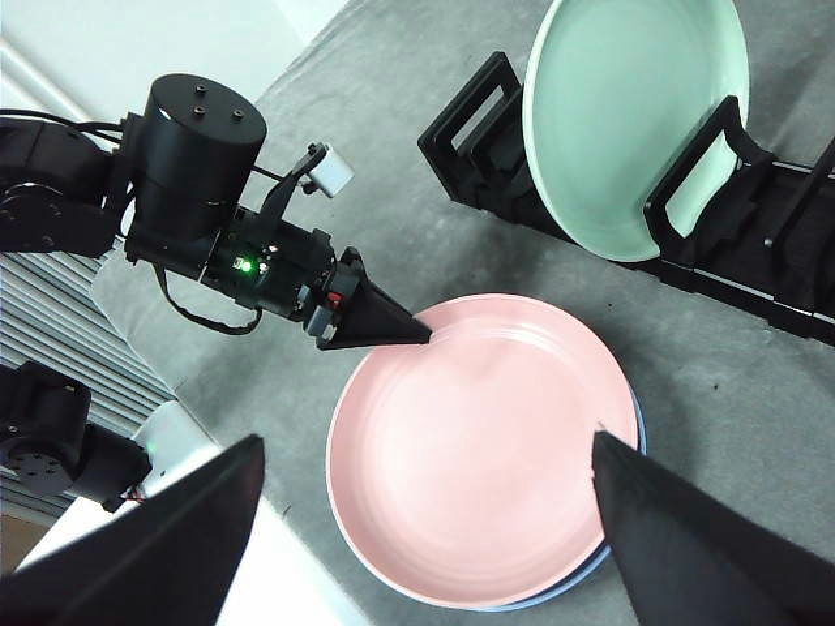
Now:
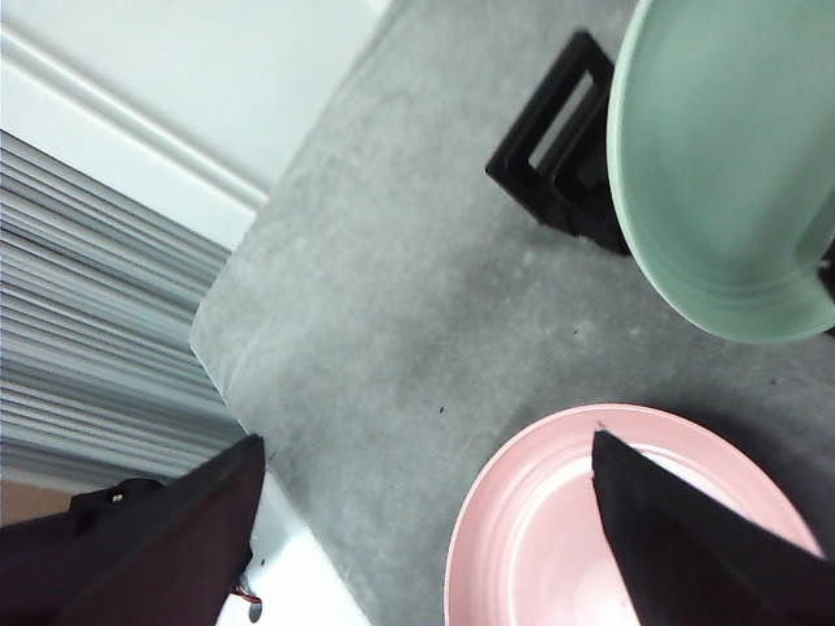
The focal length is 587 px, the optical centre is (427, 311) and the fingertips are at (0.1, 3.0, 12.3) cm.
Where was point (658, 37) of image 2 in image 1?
[560, 35]
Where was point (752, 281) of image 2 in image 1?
[605, 222]
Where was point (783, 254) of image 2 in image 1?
[626, 209]
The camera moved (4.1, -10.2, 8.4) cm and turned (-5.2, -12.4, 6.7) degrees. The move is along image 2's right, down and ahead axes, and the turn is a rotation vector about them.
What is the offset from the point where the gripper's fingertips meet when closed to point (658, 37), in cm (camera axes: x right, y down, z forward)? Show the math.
In image 1: (560, 35)
Lens distortion: small
Without the rotation = (560, 35) rotated by (5.2, 12.4, -6.7) degrees = (672, -80)
Disparity in y = -80 - 37 = -117 px
Pixels from centre = -80 - 311 = -391 px
Depth = (focal length × move down - pixels from centre × move ahead) / disparity = (587 × (-10.2) - (-391) × 8.4) / (-117) = (-5987.4 - (-3284.4)) / (-117) = -2703 / (-117) = 23.1 cm
Right of the camera = (x - centre x) × depth / focal length = (658 - 427) × 23.1 / 587 = 9.1 cm
Down from the camera = (y - centre y) × depth / focal length = (37 - 311) × 23.1 / 587 = -10.8 cm
Offset = (right, down, depth) - fingertips = (9.1, -10.8, 23.1) - (0.1, 3.0, 12.3) = (9.0, -13.8, 10.8) cm
Would the fingertips close on that exact spot? no
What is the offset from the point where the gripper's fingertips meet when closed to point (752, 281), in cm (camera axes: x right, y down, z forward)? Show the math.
In image 1: (605, 222)
Lens distortion: small
Without the rotation = (605, 222) rotated by (5.2, 12.4, -6.7) degrees = (744, 124)
Disparity in y = 124 - 281 = -157 px
Pixels from centre = 124 - 311 = -187 px
Depth = (focal length × move down - pixels from centre × move ahead) / disparity = (587 × (-10.2) - (-187) × 8.4) / (-157) = (-5987.4 - (-1570.8)) / (-157) = -4416.6 / (-157) = 28.1 cm
Right of the camera ≈ 15.3 cm
Down from the camera ≈ -1.4 cm
Offset = (right, down, depth) - fingertips = (15.3, -1.4, 28.1) - (0.1, 3.0, 12.3) = (15.2, -4.4, 15.8) cm
Would the fingertips close on that exact spot? no
